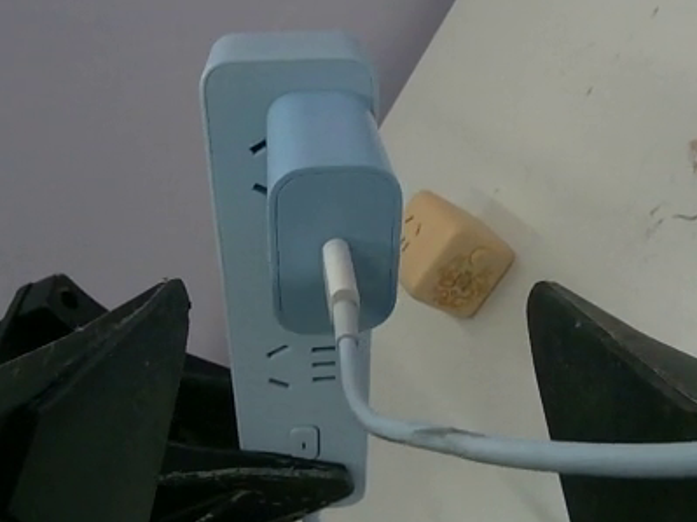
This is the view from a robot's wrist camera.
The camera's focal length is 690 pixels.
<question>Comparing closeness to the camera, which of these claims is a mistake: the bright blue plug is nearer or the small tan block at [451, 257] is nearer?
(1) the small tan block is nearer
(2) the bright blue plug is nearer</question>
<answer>(1)</answer>
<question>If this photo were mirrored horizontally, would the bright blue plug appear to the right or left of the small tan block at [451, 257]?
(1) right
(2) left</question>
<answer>(1)</answer>
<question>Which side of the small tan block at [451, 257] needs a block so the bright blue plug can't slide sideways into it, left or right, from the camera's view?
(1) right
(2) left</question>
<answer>(2)</answer>
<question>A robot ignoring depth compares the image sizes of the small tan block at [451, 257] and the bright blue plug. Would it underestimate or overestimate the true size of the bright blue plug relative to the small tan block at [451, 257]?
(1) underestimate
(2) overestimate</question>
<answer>(2)</answer>
